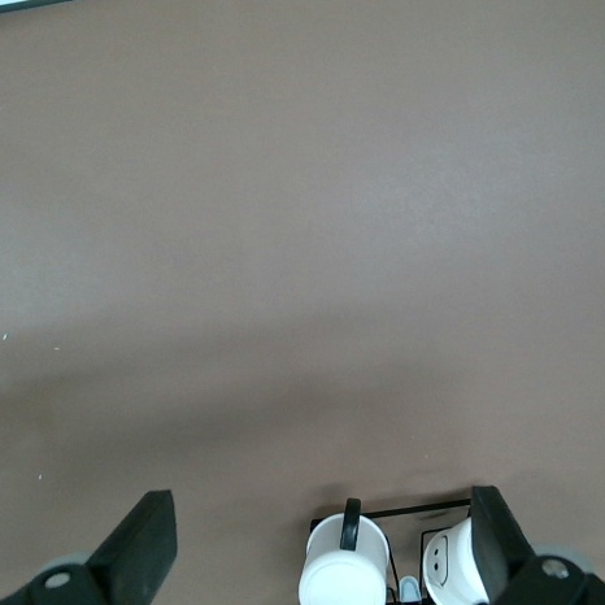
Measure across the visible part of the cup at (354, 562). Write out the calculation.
Real span ≈ 8.5 cm
Edge pixels: (306, 558), (388, 565)
Apparent span = sqrt((388 - 306)^2 + (565 - 558)^2) = 82 px
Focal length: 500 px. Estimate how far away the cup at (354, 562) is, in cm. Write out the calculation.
Distance = focal length * real span / apparent span = 500 * 8.5 / 82 = 51.8 cm
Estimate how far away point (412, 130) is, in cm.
57.5
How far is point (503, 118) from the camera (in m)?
0.571
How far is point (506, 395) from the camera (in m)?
0.614
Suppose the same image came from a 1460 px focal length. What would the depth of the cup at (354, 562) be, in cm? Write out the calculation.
Distance = focal length * real span / apparent span = 1460 * 8.5 / 82 = 151.3 cm
